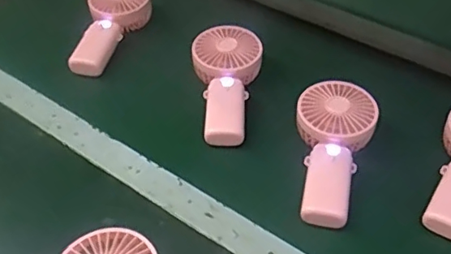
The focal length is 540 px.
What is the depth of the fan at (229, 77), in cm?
66.6
